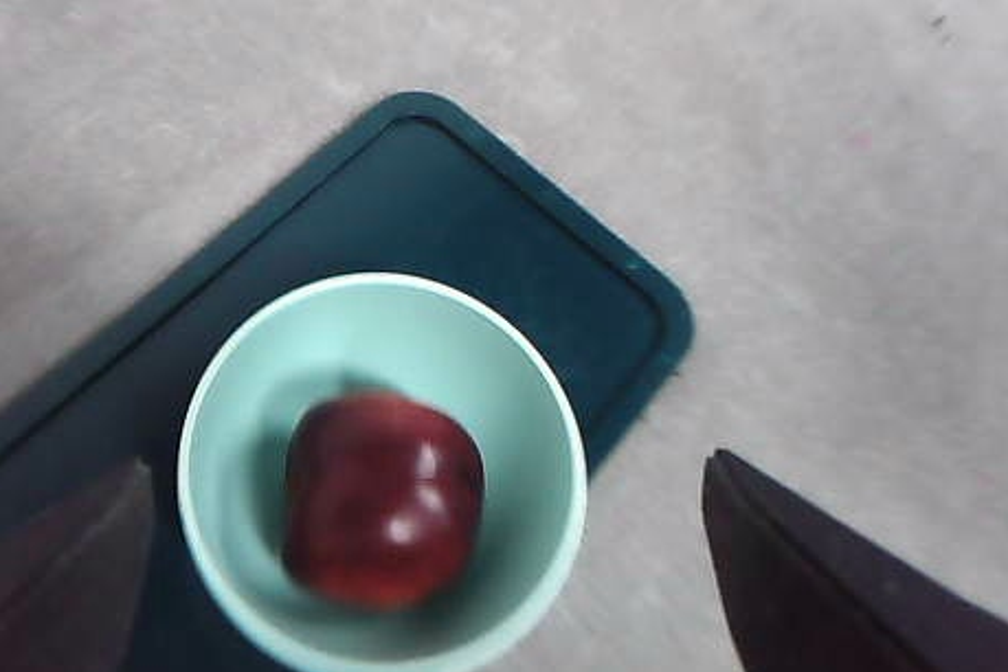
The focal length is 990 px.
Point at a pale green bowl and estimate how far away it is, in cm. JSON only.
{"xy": [411, 337], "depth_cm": 34.3}
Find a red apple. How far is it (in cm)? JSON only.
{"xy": [383, 468], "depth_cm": 29.8}
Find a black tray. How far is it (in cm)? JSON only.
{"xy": [411, 189], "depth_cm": 41.0}
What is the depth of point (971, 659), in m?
0.08
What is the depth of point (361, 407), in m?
0.31
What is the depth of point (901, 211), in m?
0.45
